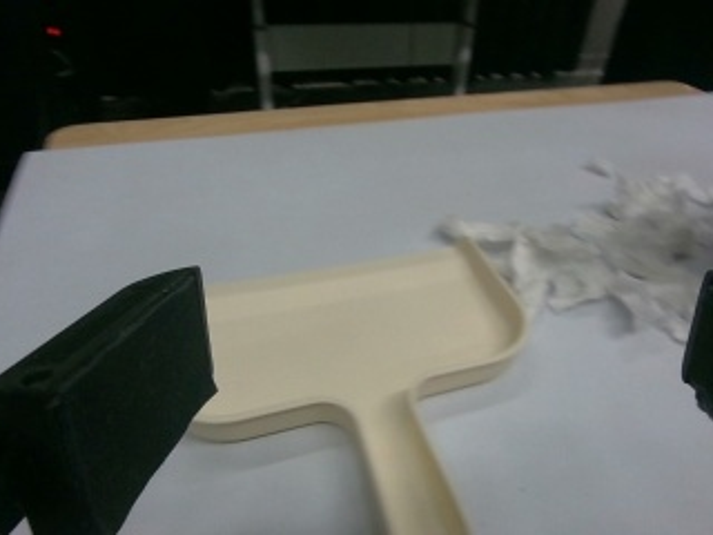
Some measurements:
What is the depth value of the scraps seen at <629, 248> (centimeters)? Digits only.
30.3
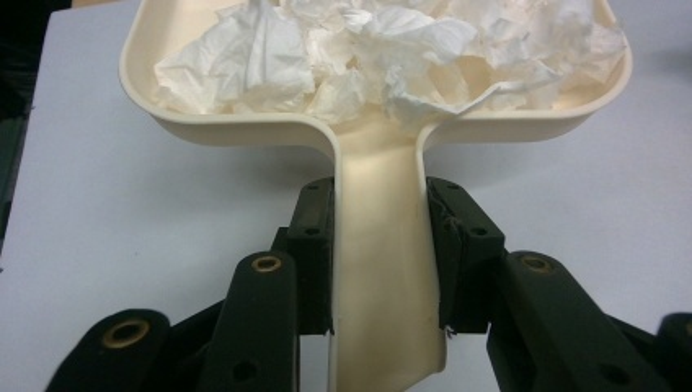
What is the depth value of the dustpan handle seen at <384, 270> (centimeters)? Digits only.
9.2
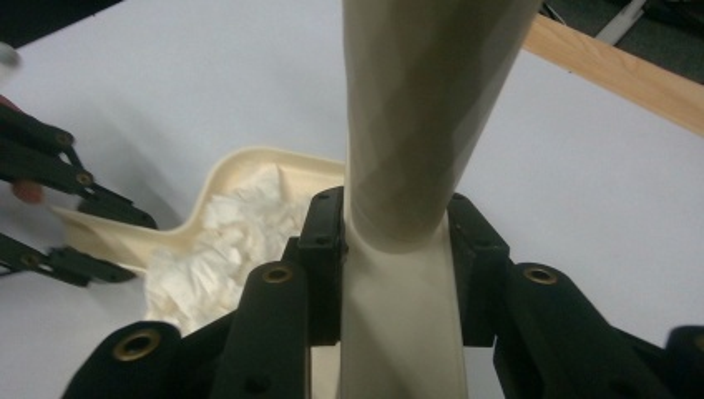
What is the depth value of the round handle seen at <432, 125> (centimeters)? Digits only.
5.3
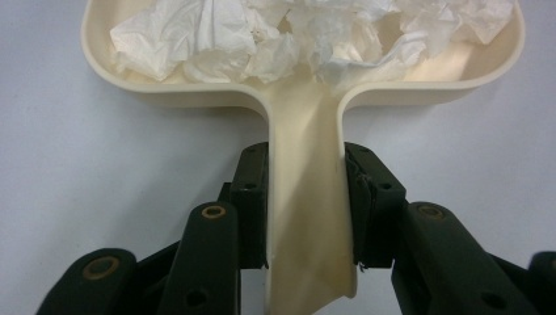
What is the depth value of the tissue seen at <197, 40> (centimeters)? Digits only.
10.5
